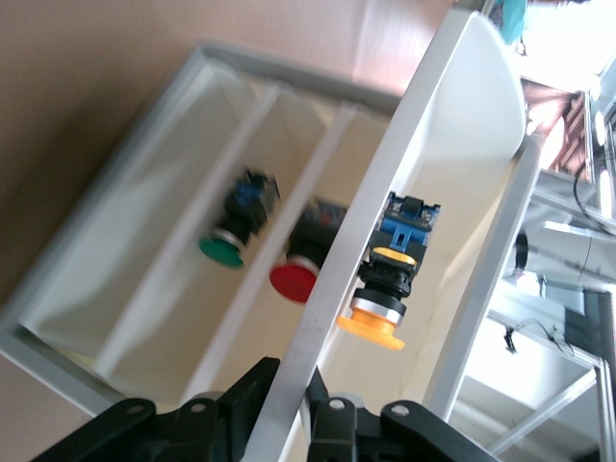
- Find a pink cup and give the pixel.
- I don't see the pink cup anywhere in the frame.
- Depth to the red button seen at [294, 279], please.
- 24.6 cm or so.
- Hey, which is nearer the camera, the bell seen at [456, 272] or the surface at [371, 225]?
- I don't see any bell in this image.
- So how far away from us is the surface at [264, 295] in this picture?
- About 25.7 cm.
